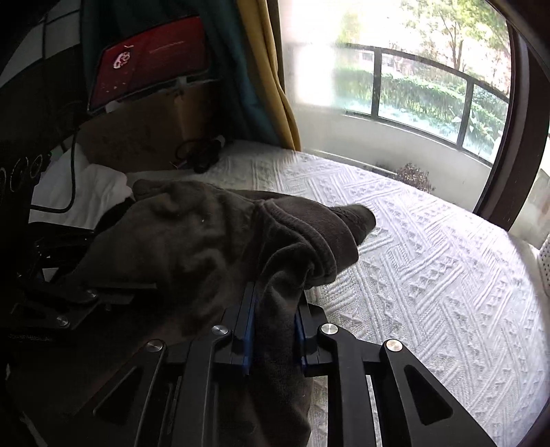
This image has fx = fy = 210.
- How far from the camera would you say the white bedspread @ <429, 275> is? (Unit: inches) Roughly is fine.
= 6
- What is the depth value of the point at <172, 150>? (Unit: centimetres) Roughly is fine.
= 28
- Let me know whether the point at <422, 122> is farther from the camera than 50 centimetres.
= yes
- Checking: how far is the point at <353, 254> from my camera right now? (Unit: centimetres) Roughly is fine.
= 12
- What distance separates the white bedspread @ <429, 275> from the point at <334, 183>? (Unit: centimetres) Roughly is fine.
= 17
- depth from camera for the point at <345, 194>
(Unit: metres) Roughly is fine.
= 0.25
